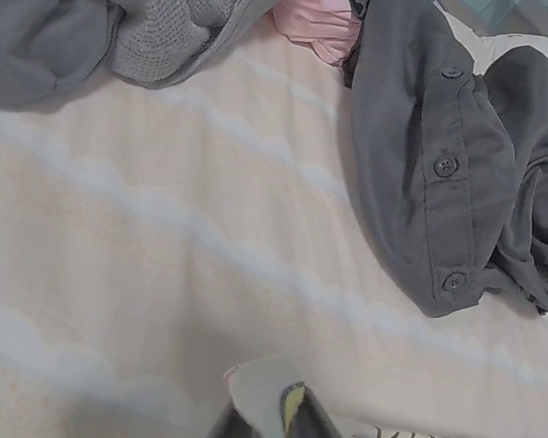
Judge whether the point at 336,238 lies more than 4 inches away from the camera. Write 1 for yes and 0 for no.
1

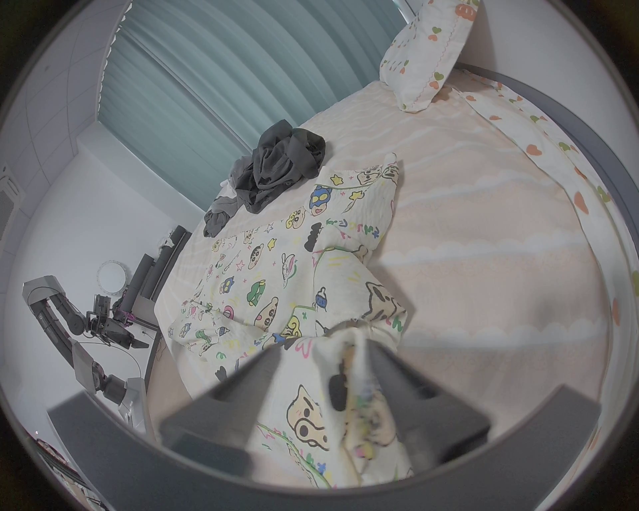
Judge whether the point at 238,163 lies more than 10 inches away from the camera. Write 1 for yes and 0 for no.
1

